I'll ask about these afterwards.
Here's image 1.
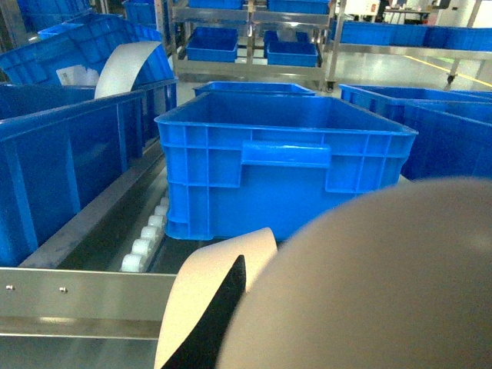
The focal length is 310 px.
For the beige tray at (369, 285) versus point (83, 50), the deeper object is point (83, 50).
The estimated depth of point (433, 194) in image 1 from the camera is 6.5 cm.
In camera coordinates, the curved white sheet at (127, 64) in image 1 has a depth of 66.5 cm.
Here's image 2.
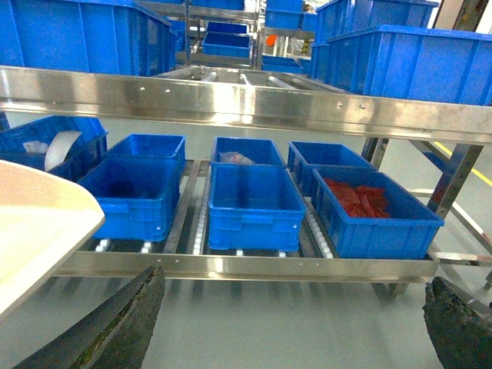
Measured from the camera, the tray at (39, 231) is 28.4 cm away.
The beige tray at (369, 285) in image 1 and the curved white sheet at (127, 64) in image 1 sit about 73.5 cm from each other.
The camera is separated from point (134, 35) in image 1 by 80.0 cm.
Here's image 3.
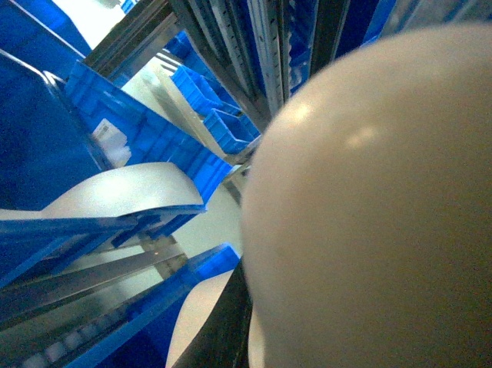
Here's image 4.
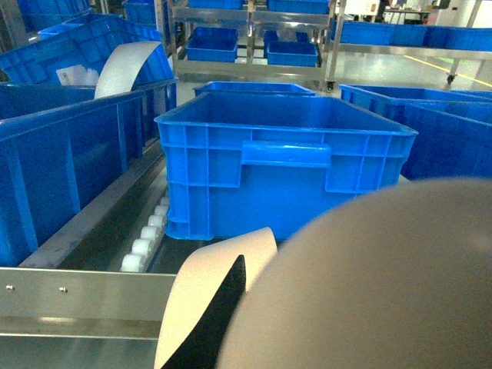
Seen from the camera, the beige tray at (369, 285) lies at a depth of 5.3 cm.
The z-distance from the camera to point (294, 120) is 76.0 cm.
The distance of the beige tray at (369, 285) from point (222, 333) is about 4.1 cm.
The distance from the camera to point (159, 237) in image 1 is 45.7 cm.
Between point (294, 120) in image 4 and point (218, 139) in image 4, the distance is 44.0 cm.
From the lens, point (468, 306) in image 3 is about 4.9 cm away.
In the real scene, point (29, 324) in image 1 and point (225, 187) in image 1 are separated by 27.5 cm, point to point.
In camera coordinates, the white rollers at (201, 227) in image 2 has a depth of 120.0 cm.
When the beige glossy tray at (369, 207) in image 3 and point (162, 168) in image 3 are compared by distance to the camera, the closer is the beige glossy tray at (369, 207) in image 3.
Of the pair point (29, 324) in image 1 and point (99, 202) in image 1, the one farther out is point (99, 202) in image 1.
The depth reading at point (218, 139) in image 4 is 35.9 cm.
